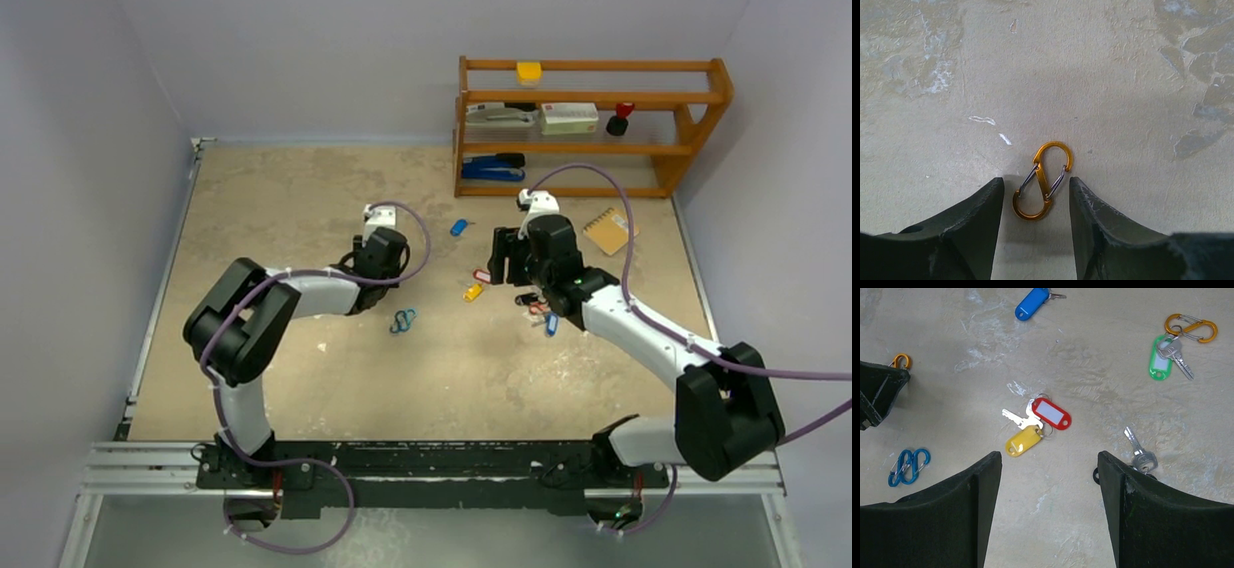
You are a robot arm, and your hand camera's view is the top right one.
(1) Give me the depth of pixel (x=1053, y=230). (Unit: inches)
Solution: Maybe 6.0 inches.
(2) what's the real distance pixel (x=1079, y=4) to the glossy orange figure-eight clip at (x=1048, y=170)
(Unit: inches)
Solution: About 4.3 inches apart.
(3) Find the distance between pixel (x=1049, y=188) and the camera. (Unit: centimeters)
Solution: The depth is 15.2 centimeters.
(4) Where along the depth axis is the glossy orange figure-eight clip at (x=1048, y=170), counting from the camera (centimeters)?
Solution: Roughly 15.3 centimeters from the viewpoint.
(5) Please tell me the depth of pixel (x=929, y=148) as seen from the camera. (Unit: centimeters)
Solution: I'd estimate 15.8 centimeters.
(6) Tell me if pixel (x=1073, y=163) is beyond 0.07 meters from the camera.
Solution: yes
